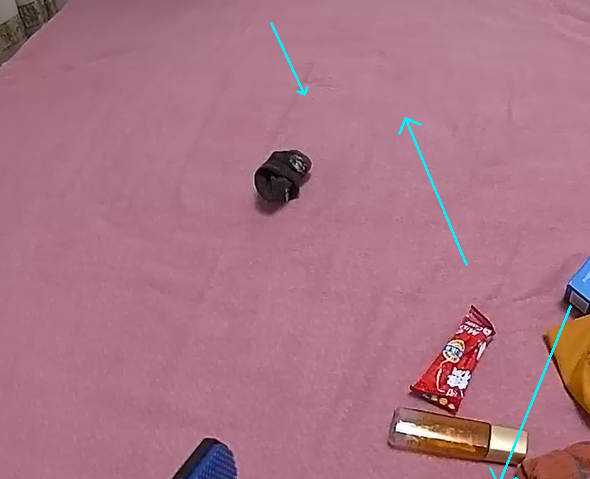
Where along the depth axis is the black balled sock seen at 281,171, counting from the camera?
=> 55.4 cm
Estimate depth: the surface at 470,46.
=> 78.5 cm
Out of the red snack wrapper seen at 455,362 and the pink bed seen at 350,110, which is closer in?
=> the red snack wrapper
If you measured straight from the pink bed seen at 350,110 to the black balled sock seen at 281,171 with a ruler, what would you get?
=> 19.3 cm
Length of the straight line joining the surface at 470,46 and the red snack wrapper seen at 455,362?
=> 61.5 cm
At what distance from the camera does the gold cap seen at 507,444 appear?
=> 34.2 cm
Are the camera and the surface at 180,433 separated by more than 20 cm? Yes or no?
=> yes
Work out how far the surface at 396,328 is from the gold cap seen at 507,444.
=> 15.4 cm
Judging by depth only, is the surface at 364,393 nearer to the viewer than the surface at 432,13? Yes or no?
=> yes
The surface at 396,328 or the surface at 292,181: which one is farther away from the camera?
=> the surface at 292,181
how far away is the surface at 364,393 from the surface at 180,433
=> 17.4 cm
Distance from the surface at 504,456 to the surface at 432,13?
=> 83.8 cm
